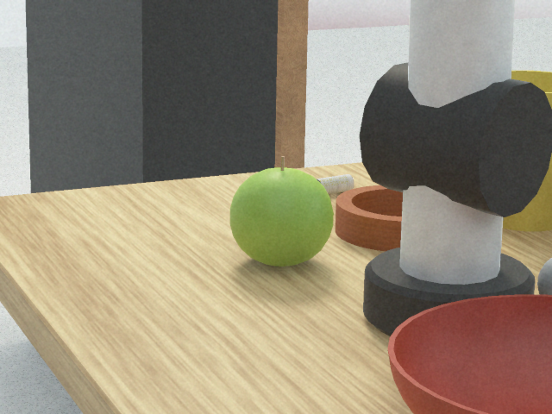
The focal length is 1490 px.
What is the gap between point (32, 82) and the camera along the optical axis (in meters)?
2.512

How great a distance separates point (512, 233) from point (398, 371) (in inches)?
16.68

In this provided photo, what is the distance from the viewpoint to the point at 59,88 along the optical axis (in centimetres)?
235.4

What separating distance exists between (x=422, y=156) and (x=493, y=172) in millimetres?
44

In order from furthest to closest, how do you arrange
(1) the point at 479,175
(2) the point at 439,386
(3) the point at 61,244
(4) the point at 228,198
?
(4) the point at 228,198 → (3) the point at 61,244 → (1) the point at 479,175 → (2) the point at 439,386

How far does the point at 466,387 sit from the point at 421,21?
22.0 cm

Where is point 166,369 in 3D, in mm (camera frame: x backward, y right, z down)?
(-867, -64, 95)

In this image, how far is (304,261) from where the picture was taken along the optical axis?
1.047 meters

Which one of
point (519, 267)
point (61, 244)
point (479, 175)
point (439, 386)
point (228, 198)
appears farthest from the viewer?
point (228, 198)

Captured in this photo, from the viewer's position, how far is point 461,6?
86.5 centimetres

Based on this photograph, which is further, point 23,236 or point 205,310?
point 23,236

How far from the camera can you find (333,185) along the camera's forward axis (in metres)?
1.225

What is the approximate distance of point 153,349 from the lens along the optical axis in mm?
896

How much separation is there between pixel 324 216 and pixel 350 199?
10.6 centimetres

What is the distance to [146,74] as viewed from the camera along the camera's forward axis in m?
1.970

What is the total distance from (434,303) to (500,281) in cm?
5.2

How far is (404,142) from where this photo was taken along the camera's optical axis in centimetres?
89.8

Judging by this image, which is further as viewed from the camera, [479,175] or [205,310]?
[205,310]

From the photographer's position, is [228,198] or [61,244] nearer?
[61,244]

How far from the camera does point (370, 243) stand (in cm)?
109.2

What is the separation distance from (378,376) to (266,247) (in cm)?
18.6

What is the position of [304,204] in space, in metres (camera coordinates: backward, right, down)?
(-1.019, 0.020, -0.001)

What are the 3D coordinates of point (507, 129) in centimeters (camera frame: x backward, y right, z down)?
(-88.0, 13.7, -4.6)
